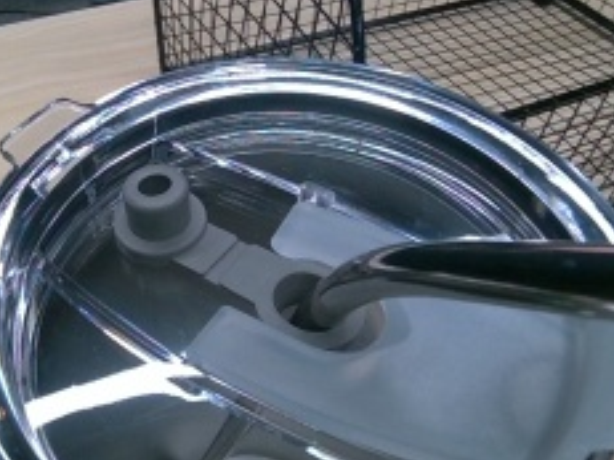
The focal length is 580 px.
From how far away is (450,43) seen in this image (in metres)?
0.427

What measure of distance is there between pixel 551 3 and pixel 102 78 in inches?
13.77

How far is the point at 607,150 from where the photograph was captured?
362 mm

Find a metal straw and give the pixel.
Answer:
(586, 277)

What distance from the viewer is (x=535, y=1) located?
18.65 inches

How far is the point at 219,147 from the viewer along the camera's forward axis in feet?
0.350

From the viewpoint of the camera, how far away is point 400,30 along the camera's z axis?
43.2cm

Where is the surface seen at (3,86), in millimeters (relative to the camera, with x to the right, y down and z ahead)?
(-196, -94, 352)

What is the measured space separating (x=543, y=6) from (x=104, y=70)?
0.338 m

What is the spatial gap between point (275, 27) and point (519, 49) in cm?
17.4

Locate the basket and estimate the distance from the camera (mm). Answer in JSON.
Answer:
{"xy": [490, 33], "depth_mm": 440}

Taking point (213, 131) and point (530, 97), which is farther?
point (530, 97)

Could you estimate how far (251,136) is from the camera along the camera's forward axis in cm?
10.8

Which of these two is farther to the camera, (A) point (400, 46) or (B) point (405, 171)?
(A) point (400, 46)

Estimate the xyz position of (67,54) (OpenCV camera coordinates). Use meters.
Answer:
(-0.164, -0.121, 0.379)

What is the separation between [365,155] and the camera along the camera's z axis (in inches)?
4.30

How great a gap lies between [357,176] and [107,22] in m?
0.366

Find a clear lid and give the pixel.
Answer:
[200, 299]

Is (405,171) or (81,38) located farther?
(81,38)

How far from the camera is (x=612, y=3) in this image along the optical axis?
486 millimetres
